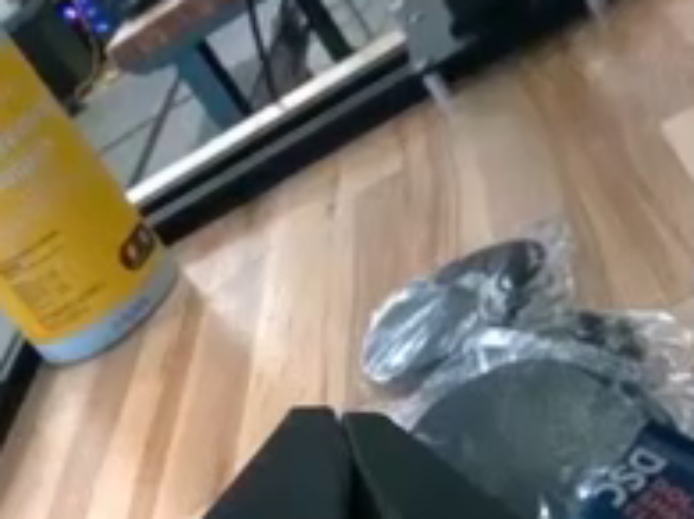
Which is nearer to us in this shot, the spot at pixel (347, 243) or the spot at pixel (19, 335)? Answer: the spot at pixel (347, 243)
Camera-wise, the spot at pixel (183, 517) or the spot at pixel (475, 407), which is closer? Answer: the spot at pixel (475, 407)
Now determine: the spot at pixel (279, 289) or the spot at pixel (325, 371), which is farther from the camera? Answer: the spot at pixel (279, 289)
Does the gap between the lens and the spot at pixel (229, 225) exceed 200 cm? (Y/N) Answer: N
How far is the spot at pixel (475, 407) away from the spot at pixel (279, 289)? Answer: 25.6 cm
Estimate how far the spot at pixel (229, 225) lies from the spot at pixel (19, 335) in the physical scene. Answer: 16.0 cm
